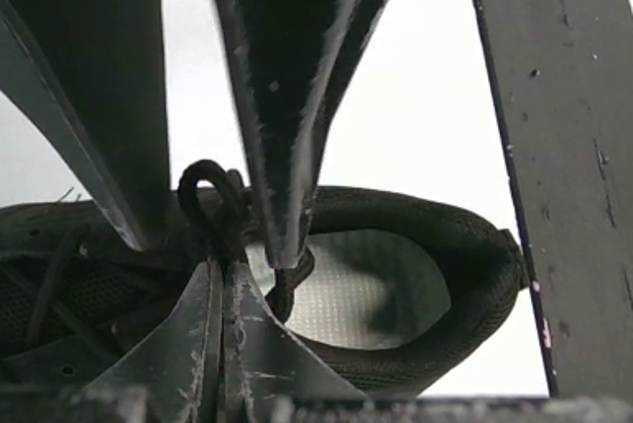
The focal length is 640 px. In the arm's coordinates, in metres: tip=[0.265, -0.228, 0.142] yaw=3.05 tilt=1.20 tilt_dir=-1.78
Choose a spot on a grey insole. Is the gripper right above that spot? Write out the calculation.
Grey insole: pixel (377, 292)
Going straight down, the gripper lands at: (222, 283)
Gap right in the image: about 0.086 m
Gap up in the image: about 0.015 m
Image right, in the arm's axes = (cos(yaw), sin(yaw)) = (cos(3.05), sin(3.05)) = (-0.996, 0.091)
Image up, in the arm's axes = (-sin(yaw), cos(yaw)) = (-0.091, -0.996)
Move = gap right * image right + gap up * image up = 0.086 * (-0.996, 0.091) + 0.015 * (-0.091, -0.996) = (-0.087, -0.007) m
New position = tip + move = (0.265, -0.228) + (-0.087, -0.007) = (0.178, -0.235) m
Length of the move = sqrt((-0.087)^2 + (-0.007)^2) = 0.087 m
Lined up (within 0.02 m)? 0.087 >= 0.02, so no
